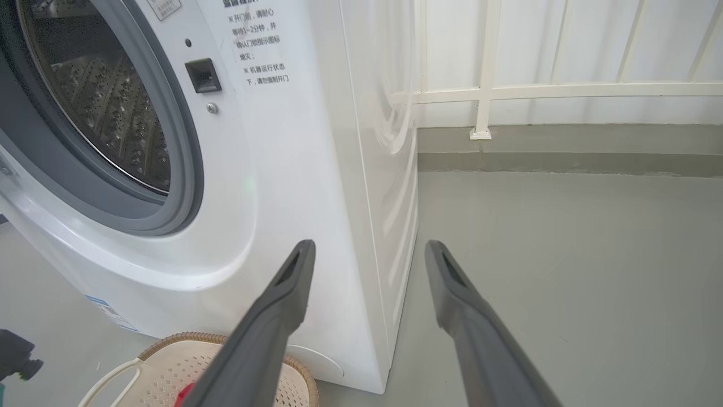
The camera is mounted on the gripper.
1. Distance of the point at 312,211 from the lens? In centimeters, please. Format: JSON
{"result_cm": 22.9}
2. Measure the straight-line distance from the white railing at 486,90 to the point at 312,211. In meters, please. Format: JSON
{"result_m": 0.998}
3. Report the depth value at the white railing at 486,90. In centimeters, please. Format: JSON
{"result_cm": 96.3}
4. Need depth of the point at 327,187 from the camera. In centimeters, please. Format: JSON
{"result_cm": 21.0}
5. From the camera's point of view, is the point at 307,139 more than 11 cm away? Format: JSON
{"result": true}
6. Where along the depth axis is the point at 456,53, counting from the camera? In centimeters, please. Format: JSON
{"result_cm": 102.5}
